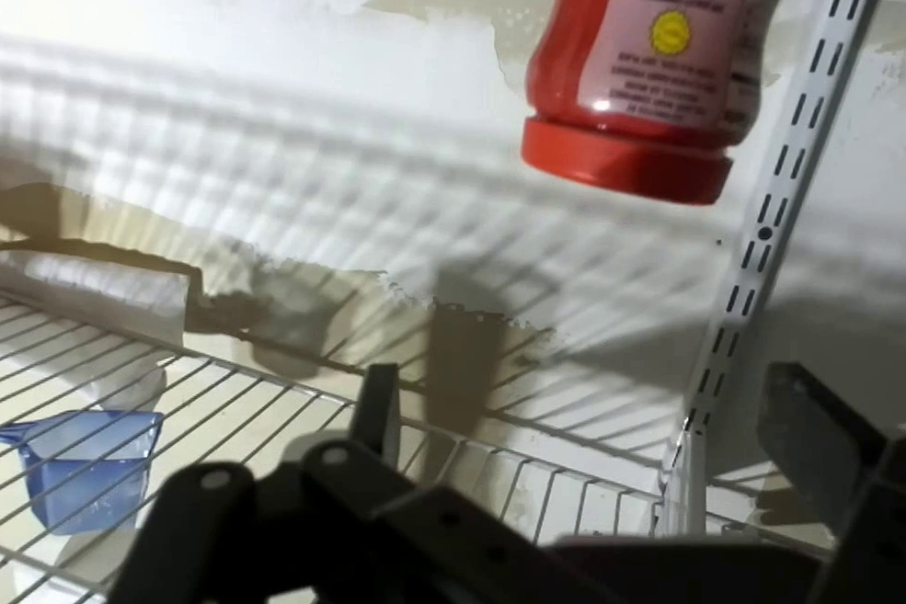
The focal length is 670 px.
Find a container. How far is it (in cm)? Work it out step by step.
Position in the image: (645, 73)
Opposite edges: (541, 38), (758, 90)
Span in pixels = sqrt((758 - 541)^2 + (90 - 38)^2) = 223 px
Physical span ≈ 6.3 cm
Distance = focal length * physical span / span in pixels = 670 * 6.3 / 223 = 18.9 cm
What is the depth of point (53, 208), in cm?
63.4
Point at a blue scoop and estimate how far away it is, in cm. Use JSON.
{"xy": [92, 467], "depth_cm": 44.7}
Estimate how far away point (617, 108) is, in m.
0.18
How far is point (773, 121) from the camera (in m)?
0.44
